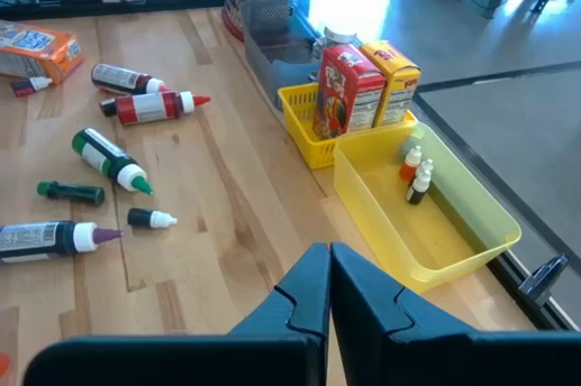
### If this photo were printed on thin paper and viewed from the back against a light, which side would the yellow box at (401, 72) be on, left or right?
left

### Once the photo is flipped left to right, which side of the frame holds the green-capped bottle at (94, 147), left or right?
right

